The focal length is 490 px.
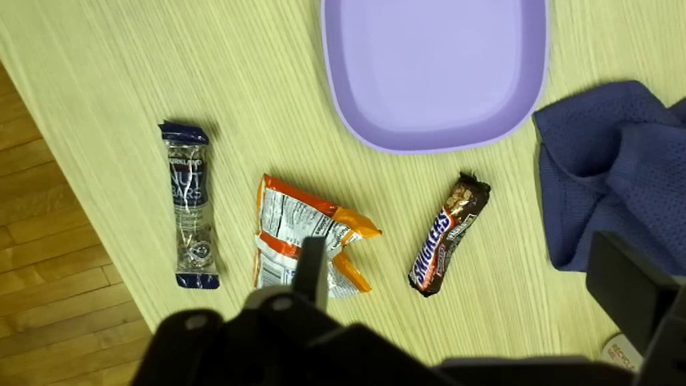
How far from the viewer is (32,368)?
1.441 m

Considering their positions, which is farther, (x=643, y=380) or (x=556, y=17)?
(x=556, y=17)

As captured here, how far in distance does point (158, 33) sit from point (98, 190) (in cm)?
16.3

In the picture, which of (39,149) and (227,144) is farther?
(39,149)

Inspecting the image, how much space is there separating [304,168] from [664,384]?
403mm

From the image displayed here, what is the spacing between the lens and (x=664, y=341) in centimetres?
9.0

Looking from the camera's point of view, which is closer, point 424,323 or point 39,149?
point 424,323

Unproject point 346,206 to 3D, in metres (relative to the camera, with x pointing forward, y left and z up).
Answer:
(0.476, -0.004, -0.013)

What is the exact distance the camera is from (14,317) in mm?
1389

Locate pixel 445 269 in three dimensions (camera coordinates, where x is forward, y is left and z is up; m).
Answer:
(0.465, -0.099, -0.074)

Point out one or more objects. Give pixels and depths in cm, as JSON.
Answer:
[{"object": "candy bar", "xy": [447, 236], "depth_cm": 44.6}]

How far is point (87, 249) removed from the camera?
1.312 meters

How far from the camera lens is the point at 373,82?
1.444 feet

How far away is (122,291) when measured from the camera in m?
1.343

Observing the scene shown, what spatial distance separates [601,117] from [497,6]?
13.7cm

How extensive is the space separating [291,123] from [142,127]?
0.453 ft

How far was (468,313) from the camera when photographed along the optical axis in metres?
0.504

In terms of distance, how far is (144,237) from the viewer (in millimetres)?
497
